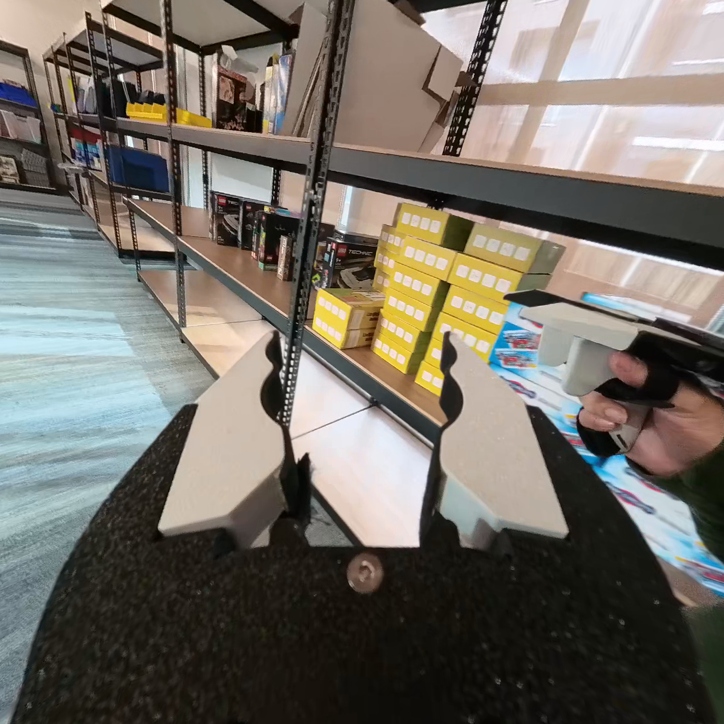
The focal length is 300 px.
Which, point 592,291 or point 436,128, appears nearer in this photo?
point 592,291

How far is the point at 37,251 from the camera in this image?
9.164ft

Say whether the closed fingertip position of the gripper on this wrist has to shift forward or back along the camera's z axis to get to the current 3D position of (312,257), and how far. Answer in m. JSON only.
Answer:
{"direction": "forward", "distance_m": 0.780}

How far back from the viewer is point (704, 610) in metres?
0.30

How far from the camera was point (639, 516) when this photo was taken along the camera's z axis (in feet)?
1.70

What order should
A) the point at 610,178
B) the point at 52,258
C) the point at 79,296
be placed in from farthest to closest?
1. the point at 52,258
2. the point at 79,296
3. the point at 610,178

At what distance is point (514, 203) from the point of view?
525 millimetres

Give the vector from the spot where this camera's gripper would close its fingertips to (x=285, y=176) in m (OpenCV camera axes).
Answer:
(-0.485, -1.164, 1.776)

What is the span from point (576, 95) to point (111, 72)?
2843 millimetres

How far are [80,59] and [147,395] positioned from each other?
17.153 ft

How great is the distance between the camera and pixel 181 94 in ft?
9.23

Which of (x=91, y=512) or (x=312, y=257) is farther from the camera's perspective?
(x=91, y=512)

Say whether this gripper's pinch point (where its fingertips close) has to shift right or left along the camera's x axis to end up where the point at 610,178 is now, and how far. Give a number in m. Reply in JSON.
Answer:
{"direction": "right", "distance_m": 0.348}

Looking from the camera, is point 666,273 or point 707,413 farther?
point 666,273

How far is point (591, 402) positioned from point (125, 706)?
29.7 centimetres

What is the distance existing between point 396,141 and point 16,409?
1.83 m

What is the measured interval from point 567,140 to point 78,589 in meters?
1.38

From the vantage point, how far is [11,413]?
1.25 metres

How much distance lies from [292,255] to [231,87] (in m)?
0.83

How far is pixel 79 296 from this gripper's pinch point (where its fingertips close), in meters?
2.98

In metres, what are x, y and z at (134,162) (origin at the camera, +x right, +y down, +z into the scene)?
(-2.193, -1.921, 2.927)

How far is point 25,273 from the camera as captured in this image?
7.743 feet

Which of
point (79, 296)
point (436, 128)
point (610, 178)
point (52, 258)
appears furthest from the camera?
point (52, 258)

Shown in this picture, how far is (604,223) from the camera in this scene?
17.50 inches

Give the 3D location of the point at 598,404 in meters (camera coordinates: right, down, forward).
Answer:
(0.185, 0.034, 0.238)

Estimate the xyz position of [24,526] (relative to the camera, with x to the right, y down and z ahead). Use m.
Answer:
(-1.018, 0.498, 0.916)

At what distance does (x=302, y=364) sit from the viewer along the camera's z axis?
6.437 ft
